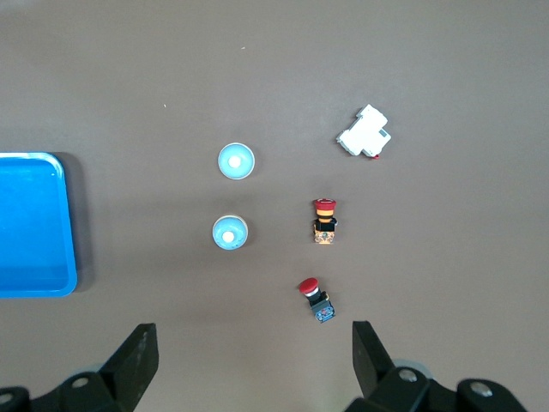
Give the depth of the point at (x=443, y=112) relative to the camera. I need it in inches. No need to be exact. Number only.
23
Work out which of the point at (x=164, y=389) and the point at (x=173, y=86) is closer to the camera.
point at (x=173, y=86)
Any idea how far the point at (x=308, y=391) is from the point at (x=346, y=164) (inches)? No need to be exact. Number only.
18
What is the depth value of the point at (x=308, y=391) (inches)? No need to be exact. Number only.
26
What distance separates the point at (x=153, y=89) from the camera (inches)? No need to be exact. Number only.
23
